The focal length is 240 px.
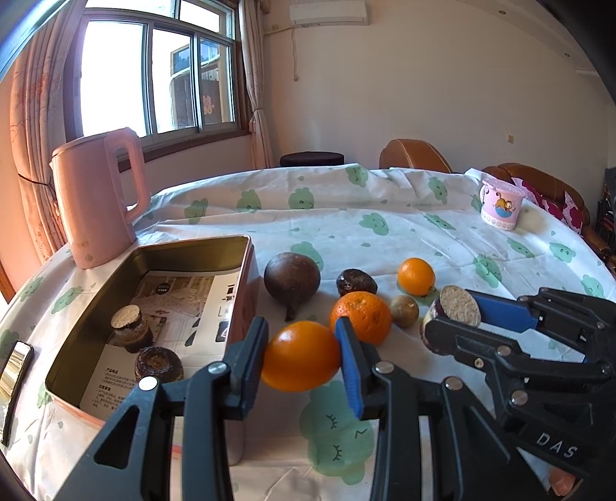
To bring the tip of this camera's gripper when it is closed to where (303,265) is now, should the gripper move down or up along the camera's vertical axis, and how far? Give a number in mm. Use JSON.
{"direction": "up", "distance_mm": 33}

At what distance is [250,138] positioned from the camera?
82.76 inches

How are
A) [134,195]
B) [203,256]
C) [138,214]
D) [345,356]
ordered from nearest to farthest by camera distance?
[345,356], [203,256], [138,214], [134,195]

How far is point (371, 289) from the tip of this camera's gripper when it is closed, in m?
0.097

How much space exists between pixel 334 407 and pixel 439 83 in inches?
111.59

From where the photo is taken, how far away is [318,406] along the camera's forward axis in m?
0.131

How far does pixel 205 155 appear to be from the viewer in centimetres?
153.6

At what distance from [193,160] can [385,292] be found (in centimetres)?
165.3

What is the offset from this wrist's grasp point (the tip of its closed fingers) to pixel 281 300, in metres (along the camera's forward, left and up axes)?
(0.069, 0.017, 0.004)

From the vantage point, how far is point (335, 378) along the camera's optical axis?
0.149 metres

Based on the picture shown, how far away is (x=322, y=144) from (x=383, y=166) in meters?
0.816

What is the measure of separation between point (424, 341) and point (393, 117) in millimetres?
2580

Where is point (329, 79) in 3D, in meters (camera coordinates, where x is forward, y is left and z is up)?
(1.889, -0.290, 1.907)

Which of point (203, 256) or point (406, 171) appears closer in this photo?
point (203, 256)

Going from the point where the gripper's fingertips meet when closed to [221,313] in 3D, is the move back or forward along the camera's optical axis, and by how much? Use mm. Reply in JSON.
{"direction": "forward", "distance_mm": 73}

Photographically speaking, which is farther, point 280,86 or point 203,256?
point 280,86

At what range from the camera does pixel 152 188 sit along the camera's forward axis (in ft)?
3.669

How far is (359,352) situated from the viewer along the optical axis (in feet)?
0.287

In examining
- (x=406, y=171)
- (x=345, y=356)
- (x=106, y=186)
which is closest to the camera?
(x=345, y=356)

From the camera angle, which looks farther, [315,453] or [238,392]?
[315,453]

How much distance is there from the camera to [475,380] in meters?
0.126

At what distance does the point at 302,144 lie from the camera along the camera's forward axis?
2.362 m

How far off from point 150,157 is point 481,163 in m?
3.095

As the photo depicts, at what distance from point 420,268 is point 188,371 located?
8.71 inches

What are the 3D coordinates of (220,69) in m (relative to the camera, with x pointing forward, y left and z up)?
(1.555, 0.764, 1.832)

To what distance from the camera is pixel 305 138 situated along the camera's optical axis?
2318 millimetres

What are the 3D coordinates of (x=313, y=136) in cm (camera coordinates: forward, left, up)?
(229.0, -12.7, 137.5)
